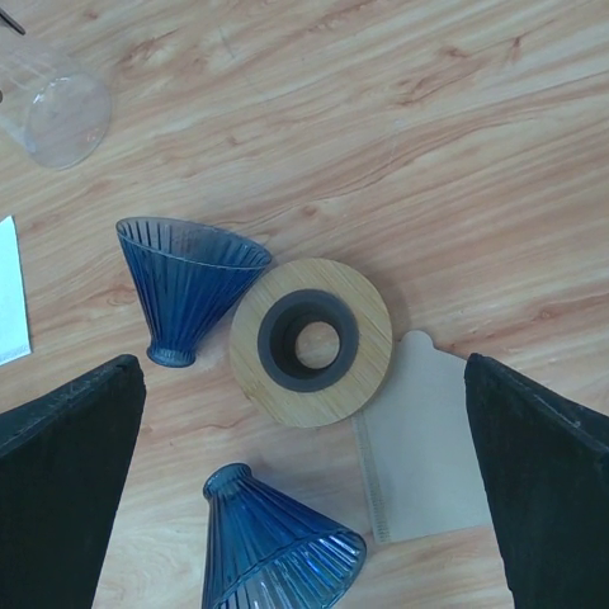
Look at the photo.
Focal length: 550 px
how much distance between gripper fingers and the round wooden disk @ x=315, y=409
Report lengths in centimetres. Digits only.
16.6
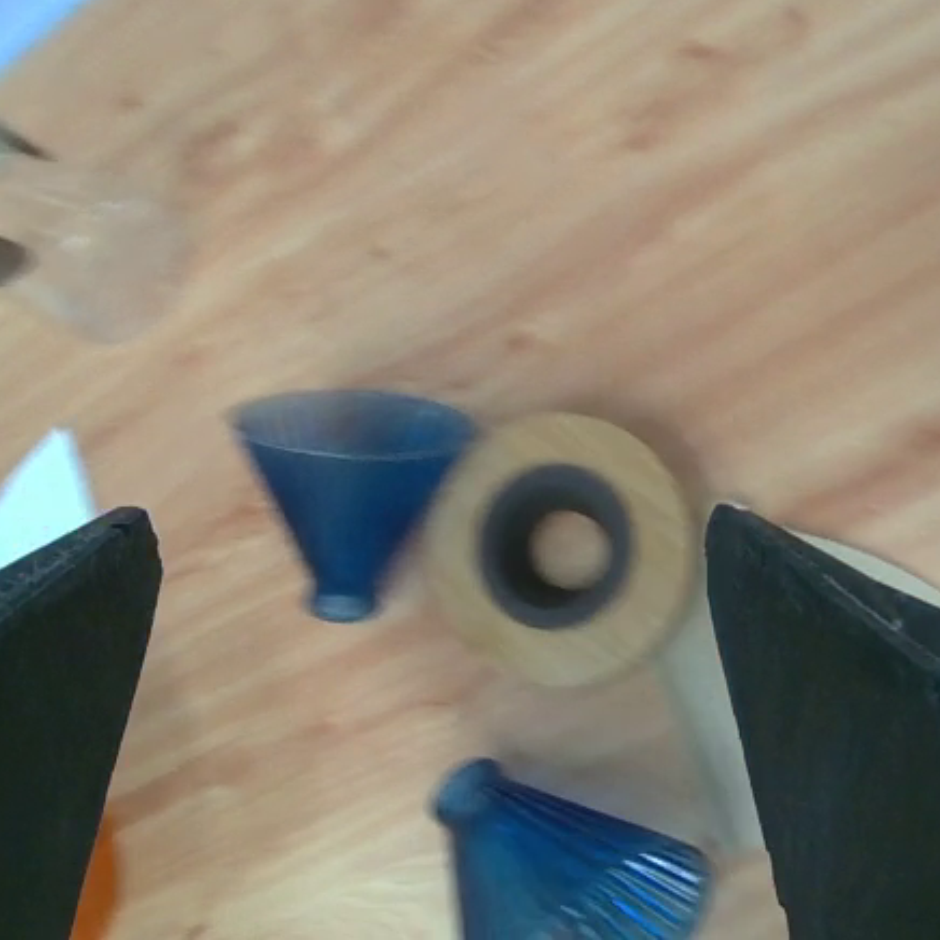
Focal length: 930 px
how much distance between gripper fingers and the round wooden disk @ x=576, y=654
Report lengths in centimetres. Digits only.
20.0
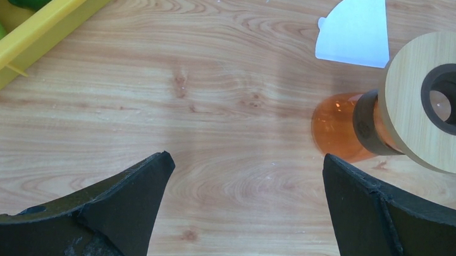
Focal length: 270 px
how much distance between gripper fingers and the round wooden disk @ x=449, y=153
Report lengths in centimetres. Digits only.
17.0
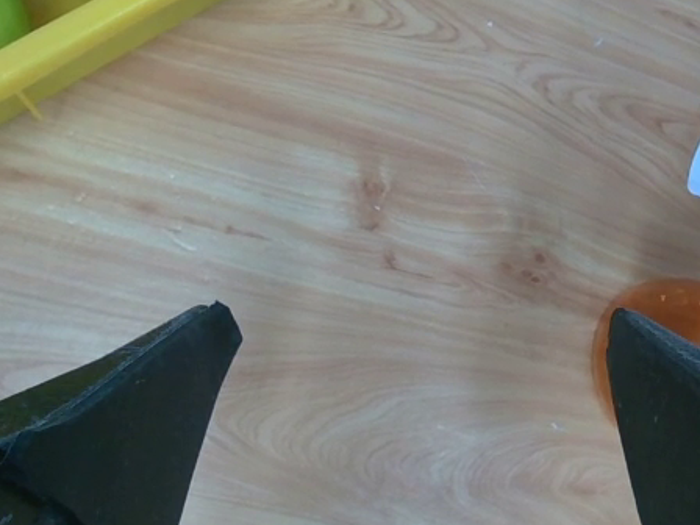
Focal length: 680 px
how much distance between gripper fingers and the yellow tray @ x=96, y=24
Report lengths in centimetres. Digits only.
18.2
